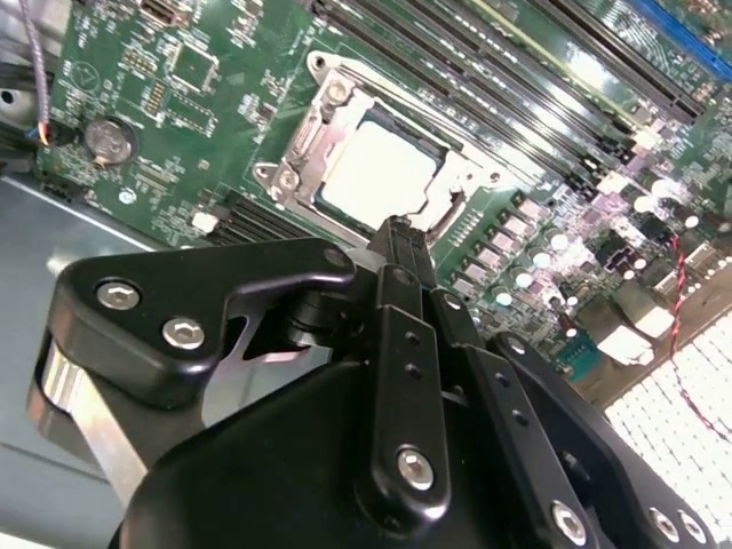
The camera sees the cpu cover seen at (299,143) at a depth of 7.9 inches.
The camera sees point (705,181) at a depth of 8.3 inches.
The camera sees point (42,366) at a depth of 3.1 inches.
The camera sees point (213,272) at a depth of 3.5 inches.
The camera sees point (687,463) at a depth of 7.5 inches.
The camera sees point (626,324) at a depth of 8.8 inches.
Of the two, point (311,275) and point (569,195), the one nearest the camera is point (311,275).
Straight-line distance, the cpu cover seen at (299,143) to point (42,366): 5.8 inches.
